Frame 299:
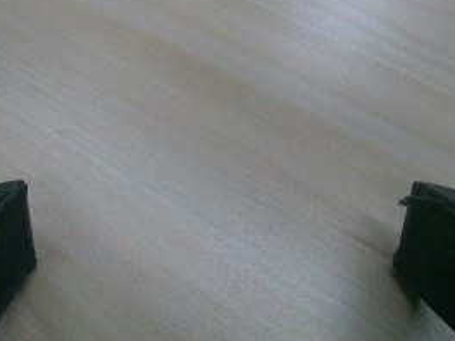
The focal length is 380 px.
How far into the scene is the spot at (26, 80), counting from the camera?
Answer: It's about 11.6 centimeters away.
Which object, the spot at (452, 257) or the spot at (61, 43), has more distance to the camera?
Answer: The spot at (61, 43), by depth.
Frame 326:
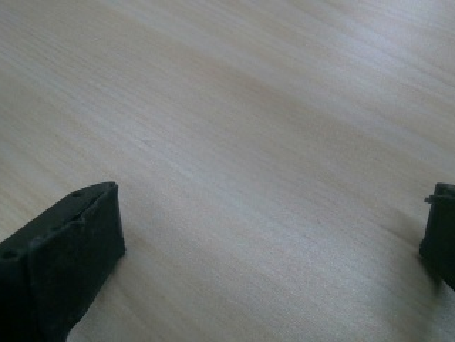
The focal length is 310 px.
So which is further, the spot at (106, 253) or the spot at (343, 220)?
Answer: The spot at (343, 220) is further.
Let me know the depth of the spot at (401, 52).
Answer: Looks like 13.3 centimeters.
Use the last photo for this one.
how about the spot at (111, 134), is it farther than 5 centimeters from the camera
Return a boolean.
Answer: True
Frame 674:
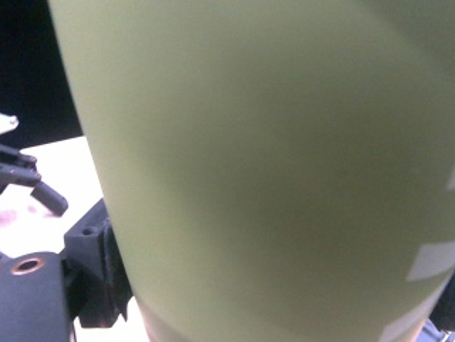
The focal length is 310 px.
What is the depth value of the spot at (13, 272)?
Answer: 6.1 centimeters, roughly.
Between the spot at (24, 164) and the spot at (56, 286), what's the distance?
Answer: I'd say 33.5 centimeters.
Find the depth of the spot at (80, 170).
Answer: Roughly 43.2 centimeters.
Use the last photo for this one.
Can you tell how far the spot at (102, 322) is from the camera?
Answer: Somewhere near 7.4 centimeters.
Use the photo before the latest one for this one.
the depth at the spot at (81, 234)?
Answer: Roughly 6.7 centimeters.
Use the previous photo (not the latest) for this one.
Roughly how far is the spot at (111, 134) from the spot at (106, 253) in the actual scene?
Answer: ~5.5 centimeters
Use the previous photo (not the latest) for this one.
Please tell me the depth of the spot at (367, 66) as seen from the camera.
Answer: About 12.9 centimeters from the camera.
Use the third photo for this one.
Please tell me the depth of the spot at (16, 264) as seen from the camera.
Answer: Close to 6.3 centimeters.
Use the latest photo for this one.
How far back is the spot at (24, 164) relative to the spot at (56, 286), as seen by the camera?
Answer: Roughly 27.7 centimeters.
